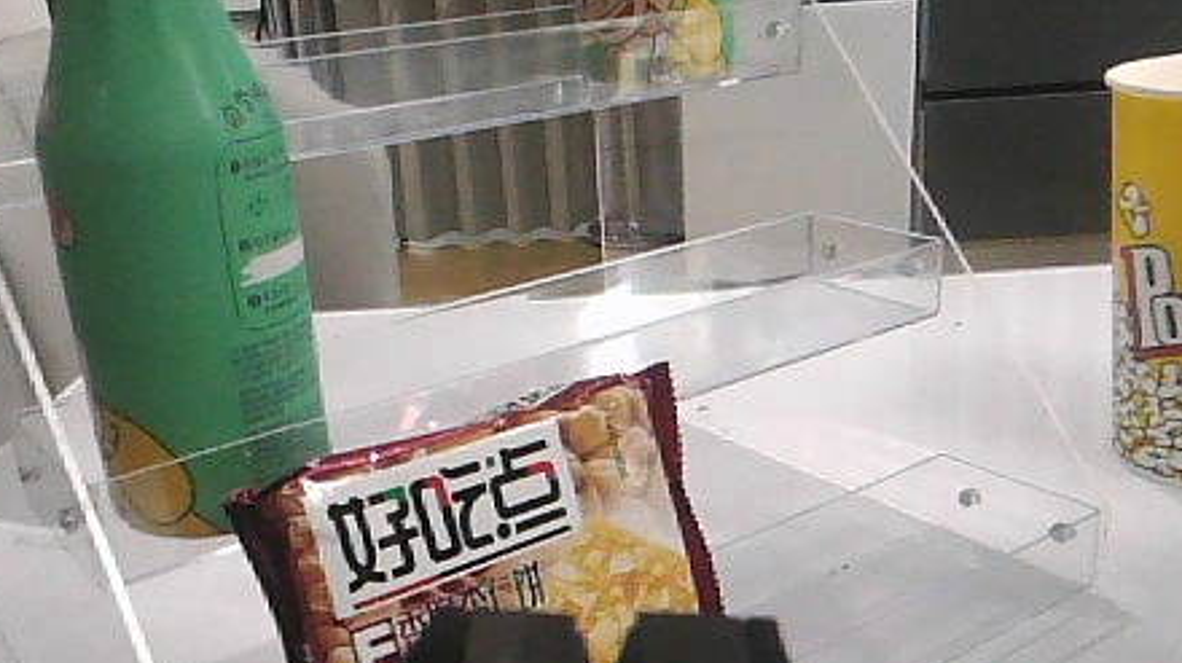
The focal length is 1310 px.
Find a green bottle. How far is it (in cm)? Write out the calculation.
Location: (159, 130)
Edge pixels: (47, 194), (285, 152)
Apparent size = sqrt((285 - 47)**2 + (194 - 152)**2) = 242 px
Actual size ~ 6.3 cm
Distance = focal length * actual size / apparent size = 1310 * 6.3 / 242 = 34.1 cm
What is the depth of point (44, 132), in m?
0.352
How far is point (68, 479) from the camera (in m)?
0.346
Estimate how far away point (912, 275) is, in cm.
53.3
